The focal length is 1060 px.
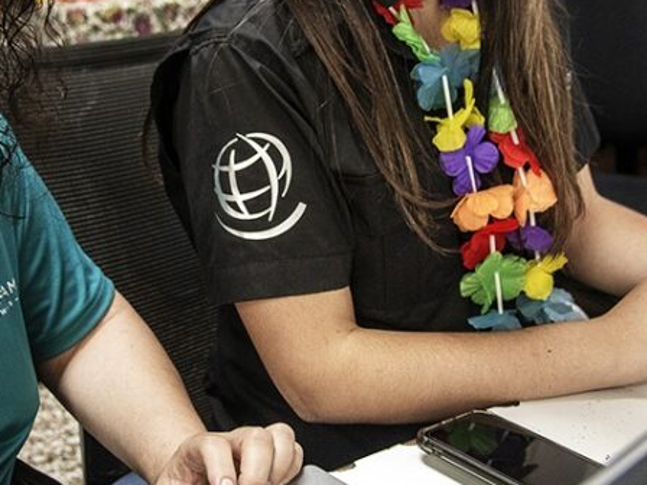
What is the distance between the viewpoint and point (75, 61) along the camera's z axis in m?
1.22

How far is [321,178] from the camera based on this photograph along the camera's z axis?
1.08 meters

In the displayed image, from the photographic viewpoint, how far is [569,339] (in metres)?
1.04

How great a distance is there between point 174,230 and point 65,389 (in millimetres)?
293

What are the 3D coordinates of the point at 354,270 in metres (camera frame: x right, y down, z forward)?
(0.03, 0.03, 1.13)

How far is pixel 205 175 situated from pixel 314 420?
27 cm

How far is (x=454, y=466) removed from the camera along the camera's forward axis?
89 centimetres

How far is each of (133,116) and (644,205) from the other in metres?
1.18

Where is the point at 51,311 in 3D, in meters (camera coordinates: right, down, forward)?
(-0.28, 0.07, 1.08)

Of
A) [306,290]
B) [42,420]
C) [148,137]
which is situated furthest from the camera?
[42,420]

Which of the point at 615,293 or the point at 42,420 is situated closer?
the point at 615,293

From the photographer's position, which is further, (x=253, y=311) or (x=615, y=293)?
(x=615, y=293)

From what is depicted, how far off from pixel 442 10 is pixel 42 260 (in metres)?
0.56

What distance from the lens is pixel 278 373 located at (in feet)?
3.50

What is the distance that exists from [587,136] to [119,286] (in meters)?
0.64

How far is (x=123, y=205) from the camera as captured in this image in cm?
128

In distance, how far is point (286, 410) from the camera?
1153mm

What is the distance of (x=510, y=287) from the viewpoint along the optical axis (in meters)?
1.19

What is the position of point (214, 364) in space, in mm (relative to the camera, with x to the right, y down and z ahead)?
(-130, 142, 1263)

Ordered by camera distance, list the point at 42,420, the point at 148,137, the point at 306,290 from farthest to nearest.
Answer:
1. the point at 42,420
2. the point at 148,137
3. the point at 306,290

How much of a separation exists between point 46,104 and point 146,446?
388 mm

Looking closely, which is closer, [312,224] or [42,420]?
[312,224]

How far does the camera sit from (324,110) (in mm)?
1095
